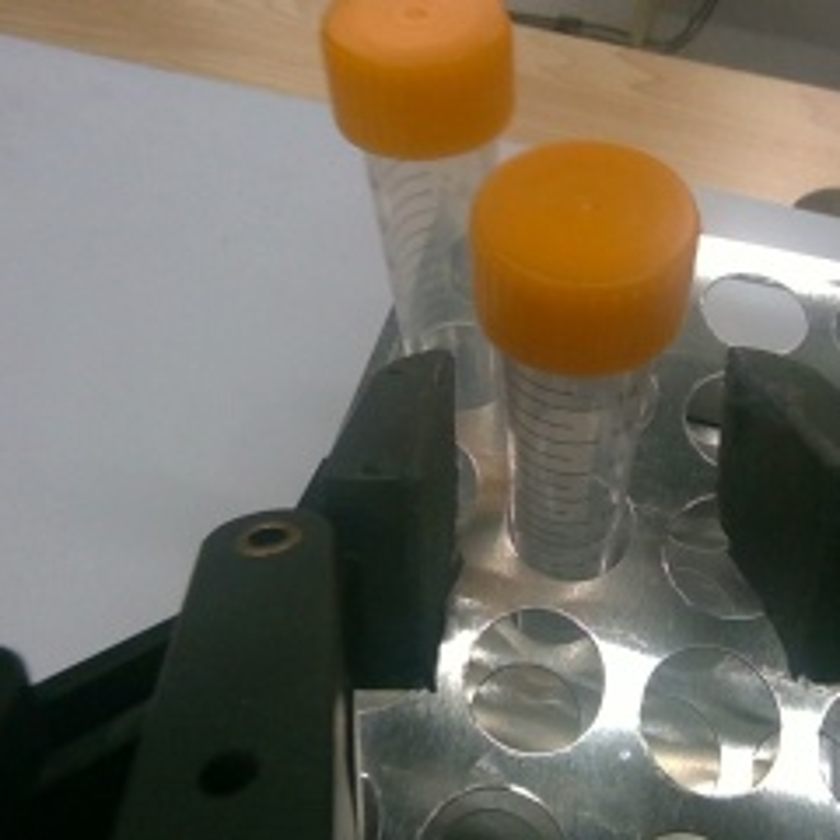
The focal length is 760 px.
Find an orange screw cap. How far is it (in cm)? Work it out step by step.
Location: (418, 54)
Endpoints: (330, 80), (512, 80)
Span in the image = 512 - 330 = 182 px
Actual span ~ 1.9 cm
Distance from the camera = focal length * actual span / span in the image = 760 * 1.9 / 182 = 7.9 cm
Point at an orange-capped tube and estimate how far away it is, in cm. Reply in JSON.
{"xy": [582, 225], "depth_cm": 5.7}
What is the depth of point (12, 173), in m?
0.247
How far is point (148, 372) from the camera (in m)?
0.209
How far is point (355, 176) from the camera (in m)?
0.253
